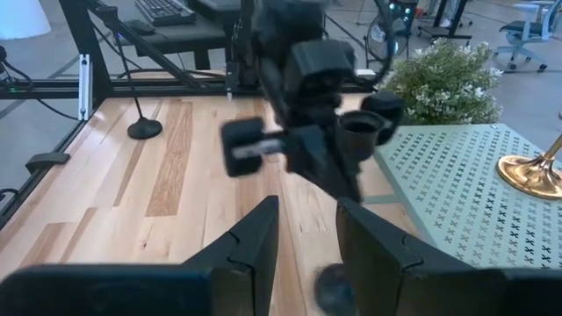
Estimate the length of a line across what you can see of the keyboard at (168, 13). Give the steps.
True size: about 18.0 cm
Edges: (141, 13), (193, 13)
Size in pixels = 193 - 141 = 52 px
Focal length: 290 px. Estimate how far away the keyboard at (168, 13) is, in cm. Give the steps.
Distance = focal length * true size / size in pixels = 290 * 18.0 / 52 = 100.4 cm
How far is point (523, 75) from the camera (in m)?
3.047
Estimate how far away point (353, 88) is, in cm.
77.9
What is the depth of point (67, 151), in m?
0.513
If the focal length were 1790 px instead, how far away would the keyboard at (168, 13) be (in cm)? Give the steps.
Distance = focal length * true size / size in pixels = 1790 * 18.0 / 52 = 619.6 cm
